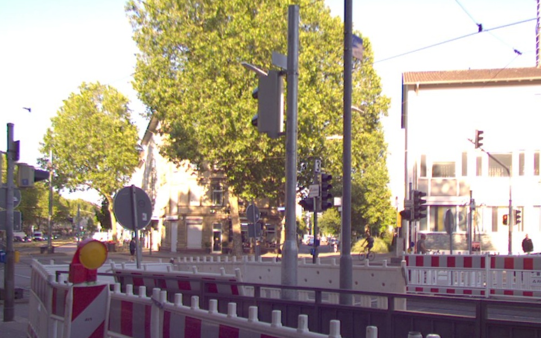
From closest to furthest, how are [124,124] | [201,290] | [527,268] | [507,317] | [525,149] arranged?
[201,290], [507,317], [527,268], [525,149], [124,124]

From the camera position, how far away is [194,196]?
54327 mm

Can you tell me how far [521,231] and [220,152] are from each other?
21077 mm

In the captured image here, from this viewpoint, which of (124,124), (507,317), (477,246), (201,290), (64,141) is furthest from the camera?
(124,124)

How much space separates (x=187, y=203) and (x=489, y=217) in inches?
1141

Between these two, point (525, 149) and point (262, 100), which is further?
point (525, 149)

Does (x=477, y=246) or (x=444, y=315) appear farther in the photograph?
(x=477, y=246)

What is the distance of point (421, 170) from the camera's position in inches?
1731

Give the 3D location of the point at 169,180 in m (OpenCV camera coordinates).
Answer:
(-10.09, 1.19, 55.38)

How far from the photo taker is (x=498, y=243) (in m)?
36.5

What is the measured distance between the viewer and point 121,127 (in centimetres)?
6437

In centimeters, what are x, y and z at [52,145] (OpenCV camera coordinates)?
(-2336, -240, 6015)

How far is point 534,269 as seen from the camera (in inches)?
441

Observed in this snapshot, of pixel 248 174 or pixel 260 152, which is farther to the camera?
pixel 248 174

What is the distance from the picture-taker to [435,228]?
124ft

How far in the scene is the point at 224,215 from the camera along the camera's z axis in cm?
5353

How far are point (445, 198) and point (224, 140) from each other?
1567 centimetres

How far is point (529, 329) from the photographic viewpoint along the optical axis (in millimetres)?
8705

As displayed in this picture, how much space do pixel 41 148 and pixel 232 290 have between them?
217 feet

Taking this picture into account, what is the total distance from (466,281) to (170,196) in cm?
4459

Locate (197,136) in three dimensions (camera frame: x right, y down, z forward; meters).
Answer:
(-4.80, -2.01, 36.32)

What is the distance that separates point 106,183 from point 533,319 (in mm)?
54512

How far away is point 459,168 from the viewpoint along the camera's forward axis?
123 feet
